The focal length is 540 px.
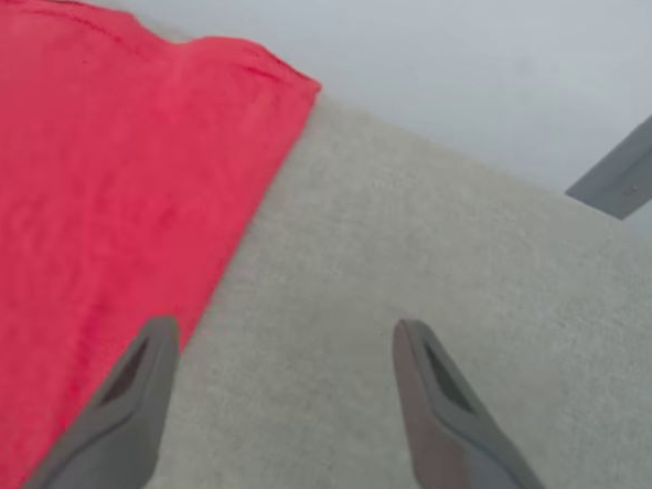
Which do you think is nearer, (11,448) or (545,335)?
(11,448)

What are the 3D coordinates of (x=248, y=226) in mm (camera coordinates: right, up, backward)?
(-40, 9, -278)

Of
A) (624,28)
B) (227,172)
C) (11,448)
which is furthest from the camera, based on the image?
(624,28)

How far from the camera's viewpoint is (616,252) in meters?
0.336

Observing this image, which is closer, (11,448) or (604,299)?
(11,448)

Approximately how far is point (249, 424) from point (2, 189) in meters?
0.167

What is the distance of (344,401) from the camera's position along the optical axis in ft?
0.829

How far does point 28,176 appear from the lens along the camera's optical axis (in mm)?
263

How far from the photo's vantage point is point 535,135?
0.519 m

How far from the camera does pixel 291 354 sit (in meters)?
0.255

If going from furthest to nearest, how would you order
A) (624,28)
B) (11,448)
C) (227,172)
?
(624,28), (227,172), (11,448)

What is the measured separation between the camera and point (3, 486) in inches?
7.99

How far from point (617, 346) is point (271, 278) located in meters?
0.189

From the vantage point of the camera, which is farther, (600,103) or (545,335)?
(600,103)

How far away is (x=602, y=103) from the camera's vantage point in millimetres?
467

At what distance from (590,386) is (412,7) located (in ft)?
1.007

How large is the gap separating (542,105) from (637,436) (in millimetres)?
298

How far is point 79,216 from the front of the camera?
260 mm

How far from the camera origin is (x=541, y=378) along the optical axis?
28.4 cm

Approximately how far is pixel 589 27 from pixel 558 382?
271 mm

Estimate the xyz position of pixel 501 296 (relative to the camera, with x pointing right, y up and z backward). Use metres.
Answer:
(0.092, -0.028, -0.299)

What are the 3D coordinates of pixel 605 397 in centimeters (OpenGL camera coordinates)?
(14.1, -7.8, -28.9)

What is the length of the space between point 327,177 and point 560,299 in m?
0.143
